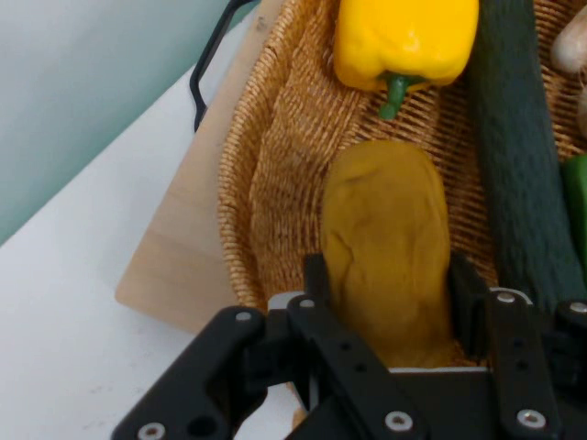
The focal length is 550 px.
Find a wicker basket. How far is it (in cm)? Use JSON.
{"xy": [267, 175], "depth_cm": 29.1}
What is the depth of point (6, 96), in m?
0.39
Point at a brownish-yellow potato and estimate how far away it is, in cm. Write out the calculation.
Location: (385, 240)
Endpoints: (325, 261), (449, 249)
Size in the image = √((449 − 325)² + (261 − 249)²) = 125 px
Actual size ≈ 4.0 cm
Distance = focal length × actual size ÷ size in the image = 550 × 4.0 ÷ 125 = 17.6 cm
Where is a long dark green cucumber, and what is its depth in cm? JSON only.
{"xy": [518, 148], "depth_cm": 26.7}
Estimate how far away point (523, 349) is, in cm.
11.5
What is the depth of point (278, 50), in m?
0.28
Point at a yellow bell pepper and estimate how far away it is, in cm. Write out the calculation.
Location: (404, 38)
Endpoints: (334, 60), (468, 60)
Size in the image = 468 − 334 = 134 px
Actual size ≈ 6.9 cm
Distance = focal length × actual size ÷ size in the image = 550 × 6.9 ÷ 134 = 28.3 cm
